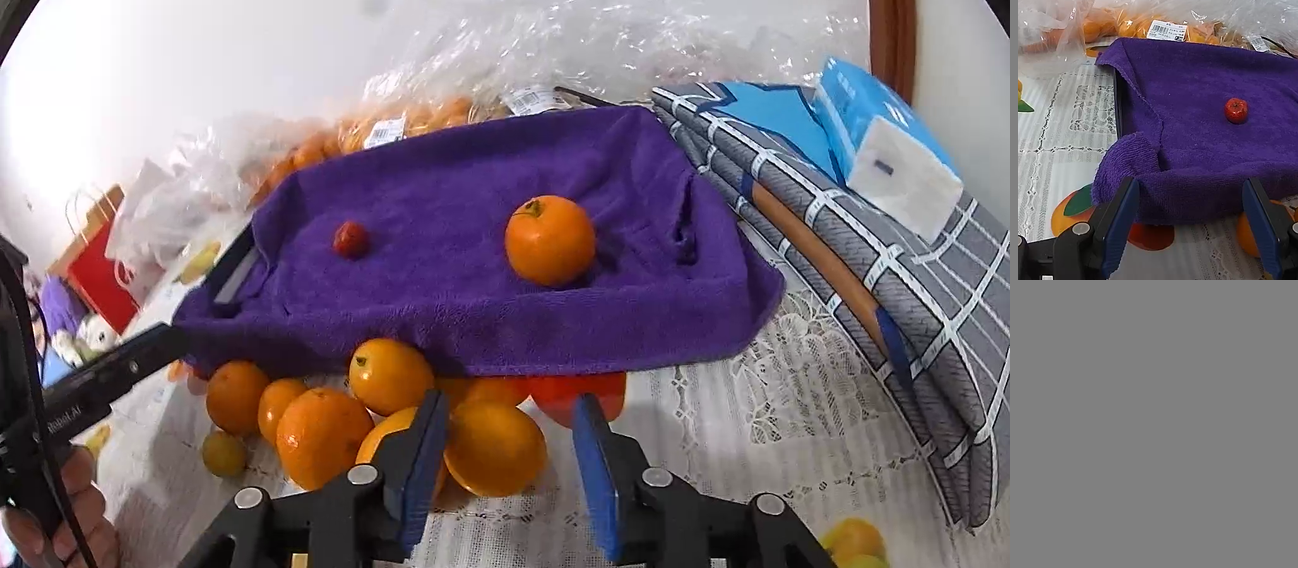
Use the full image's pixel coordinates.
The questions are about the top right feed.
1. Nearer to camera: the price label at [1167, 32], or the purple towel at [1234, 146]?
the purple towel
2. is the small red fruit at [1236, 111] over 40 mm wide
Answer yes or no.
no
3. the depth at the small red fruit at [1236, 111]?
228 mm
